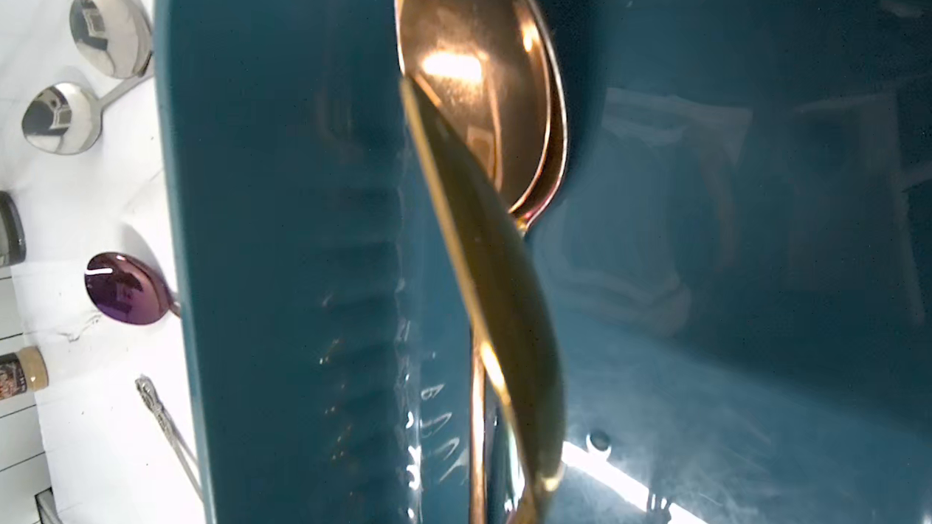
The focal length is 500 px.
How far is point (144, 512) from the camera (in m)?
0.38
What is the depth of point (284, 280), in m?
0.13
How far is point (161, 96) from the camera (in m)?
0.10
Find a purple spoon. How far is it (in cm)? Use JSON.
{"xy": [129, 291], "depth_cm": 26.9}
